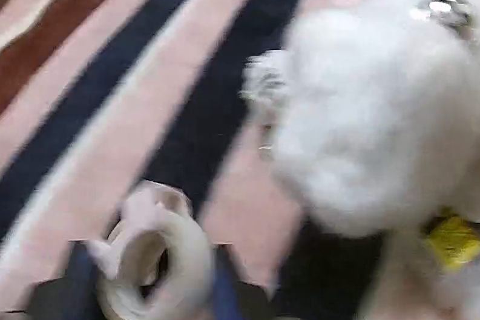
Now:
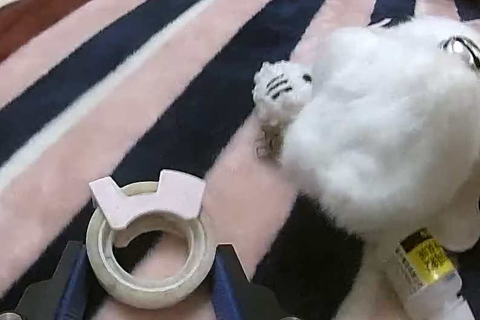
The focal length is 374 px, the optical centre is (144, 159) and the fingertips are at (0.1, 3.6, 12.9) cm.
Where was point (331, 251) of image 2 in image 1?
[347, 247]
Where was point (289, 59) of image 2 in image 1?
[280, 46]
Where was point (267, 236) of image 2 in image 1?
[281, 239]
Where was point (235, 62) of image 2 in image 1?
[232, 58]
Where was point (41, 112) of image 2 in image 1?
[48, 153]
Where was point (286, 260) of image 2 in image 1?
[308, 262]
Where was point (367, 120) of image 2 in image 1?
[342, 120]
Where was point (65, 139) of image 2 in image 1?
[74, 177]
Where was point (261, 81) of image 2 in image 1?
[249, 78]
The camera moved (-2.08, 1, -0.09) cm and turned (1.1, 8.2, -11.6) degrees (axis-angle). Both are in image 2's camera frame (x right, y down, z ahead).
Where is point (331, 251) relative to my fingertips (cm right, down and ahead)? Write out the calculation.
Match in image 1: (347, 247)
Lens distortion: large, but it has little effect on this depth
Without the rotation = (347, 247) rotated by (-1.1, -8.2, 11.6) degrees = (263, 281)
Disparity in x = 263 - 331 = -68 px
Pixels from centre = 263 - 144 = 119 px
Depth = (focal length · move right - pixels from centre · move ahead) / disparity = (374 · (-2.08) - 119 · (-0.09)) / (-68) = (-777.92 - (-10.71)) / (-68) = -767.21 / (-68) = 11.3 cm
Right of the camera ≈ 6.4 cm
Down from the camera ≈ 3.1 cm
Offset = (right, down, depth) - fingertips = (6.4, 3.1, 11.3) - (0.1, 3.6, 12.9) = (6.3, -0.5, -1.6) cm
Would the fingertips close on that exact spot? no
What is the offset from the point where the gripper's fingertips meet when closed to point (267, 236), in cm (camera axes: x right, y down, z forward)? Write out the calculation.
Match in image 1: (281, 239)
Lens distortion: large, but it has little effect on this depth
Without the rotation = (281, 239) rotated by (-1.1, -8.2, 11.6) degrees = (205, 263)
Disparity in x = 205 - 267 = -62 px
Pixels from centre = 205 - 144 = 61 px
Depth = (focal length · move right - pixels from centre · move ahead) / disparity = (374 · (-2.08) - 61 · (-0.09)) / (-62) = (-777.92 - (-5.49)) / (-62) = -772.43 / (-62) = 12.5 cm
Right of the camera ≈ 4.3 cm
Down from the camera ≈ 2.7 cm
Offset = (right, down, depth) - fingertips = (4.3, 2.7, 12.5) - (0.1, 3.6, 12.9) = (4.2, -0.9, -0.4) cm
Would the fingertips close on that exact spot? maybe
